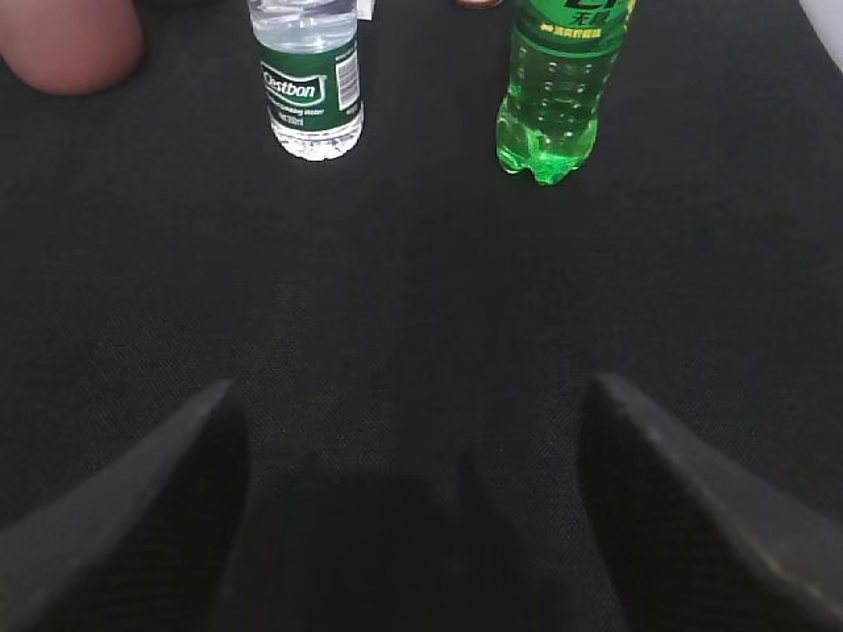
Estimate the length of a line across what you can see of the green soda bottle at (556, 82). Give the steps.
Real size: about 4.2 cm
Endpoints: (509, 69), (601, 96)
Apparent size = sqrt((601 - 509)^2 + (96 - 69)^2) = 96 px
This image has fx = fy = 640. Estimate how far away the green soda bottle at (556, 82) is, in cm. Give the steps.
Distance = focal length * real size / apparent size = 640 * 4.2 / 96 = 28.0 cm
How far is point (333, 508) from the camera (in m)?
0.229
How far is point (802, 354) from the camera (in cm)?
27.5
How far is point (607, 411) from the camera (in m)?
0.103
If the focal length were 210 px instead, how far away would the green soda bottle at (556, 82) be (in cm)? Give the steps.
Distance = focal length * real size / apparent size = 210 * 4.2 / 96 = 9.2 cm
